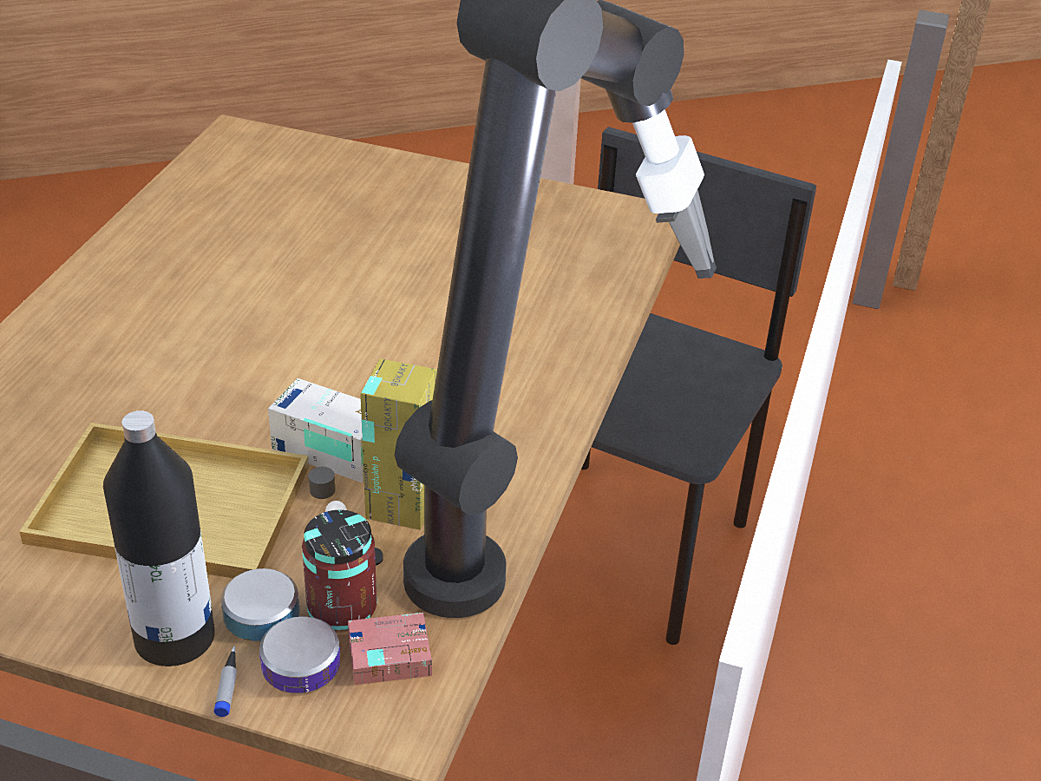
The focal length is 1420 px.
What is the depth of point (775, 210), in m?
2.625
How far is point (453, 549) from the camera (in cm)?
157.1
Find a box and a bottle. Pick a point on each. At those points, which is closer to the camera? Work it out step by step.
Box: pixel (319, 427), depth ≈ 175.1 cm
Bottle: pixel (159, 546), depth ≈ 142.7 cm
Compare the depths: 142.7 < 175.1
Closer to the camera: bottle
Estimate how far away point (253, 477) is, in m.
1.774
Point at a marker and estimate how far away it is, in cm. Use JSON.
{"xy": [226, 686], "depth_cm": 150.1}
